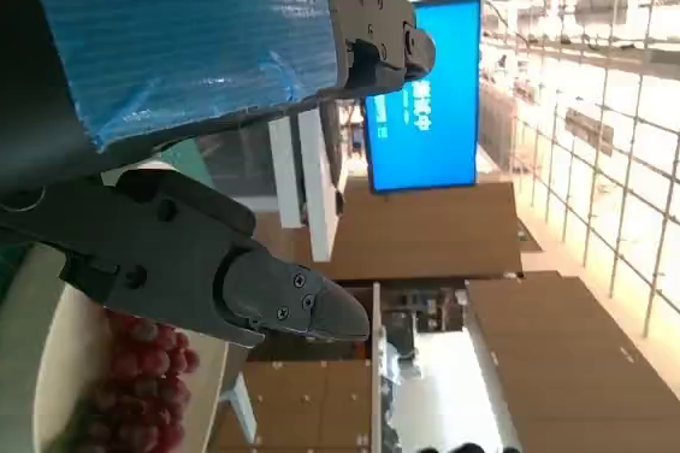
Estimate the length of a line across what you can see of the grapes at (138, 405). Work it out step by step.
Actual size ≈ 6.6 cm
Endpoints: (88, 393), (183, 417)
Apparent size = √((183 − 88)² + (417 − 393)²) = 98 px
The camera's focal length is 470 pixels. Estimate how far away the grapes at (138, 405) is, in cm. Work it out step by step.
Depth = focal length × actual size / apparent size = 470 × 6.6 / 98 = 31.7 cm
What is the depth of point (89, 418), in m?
0.316
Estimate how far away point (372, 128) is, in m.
1.509
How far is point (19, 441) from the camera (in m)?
0.220
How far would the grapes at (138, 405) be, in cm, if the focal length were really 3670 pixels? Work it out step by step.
Depth = focal length × actual size / apparent size = 3670 × 6.6 / 98 = 247.2 cm
